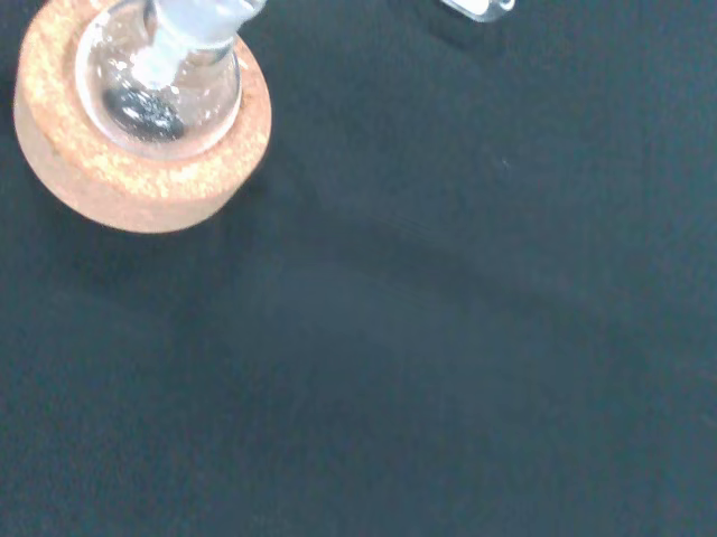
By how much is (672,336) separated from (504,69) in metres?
0.164

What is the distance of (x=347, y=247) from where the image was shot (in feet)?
0.901

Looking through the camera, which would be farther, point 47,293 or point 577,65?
point 577,65

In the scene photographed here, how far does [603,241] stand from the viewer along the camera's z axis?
0.353m

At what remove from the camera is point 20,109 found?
0.205m

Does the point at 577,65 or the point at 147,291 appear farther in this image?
the point at 577,65

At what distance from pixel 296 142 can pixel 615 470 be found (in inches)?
8.02

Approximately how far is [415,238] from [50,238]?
0.142m

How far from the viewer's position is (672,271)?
37.4cm

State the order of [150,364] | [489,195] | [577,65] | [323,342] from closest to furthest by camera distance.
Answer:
[150,364] < [323,342] < [489,195] < [577,65]

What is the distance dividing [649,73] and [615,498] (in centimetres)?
25.5

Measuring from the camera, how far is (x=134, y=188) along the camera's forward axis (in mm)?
205

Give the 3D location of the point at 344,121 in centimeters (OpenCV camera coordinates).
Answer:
(-0.7, -6.3, 29.2)

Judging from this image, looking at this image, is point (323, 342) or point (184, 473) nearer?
point (184, 473)

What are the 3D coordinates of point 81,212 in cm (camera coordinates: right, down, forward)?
(-9.0, -1.9, 22.1)

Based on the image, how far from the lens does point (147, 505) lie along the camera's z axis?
8.32 inches

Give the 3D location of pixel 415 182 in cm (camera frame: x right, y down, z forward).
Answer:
(2.4, -3.8, 30.1)

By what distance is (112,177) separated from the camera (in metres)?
0.202

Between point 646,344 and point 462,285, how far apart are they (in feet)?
0.377

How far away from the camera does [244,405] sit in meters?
0.235

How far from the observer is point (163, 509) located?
0.699ft

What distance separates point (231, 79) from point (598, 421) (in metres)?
0.221

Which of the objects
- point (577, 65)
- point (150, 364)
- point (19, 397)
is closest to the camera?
point (19, 397)
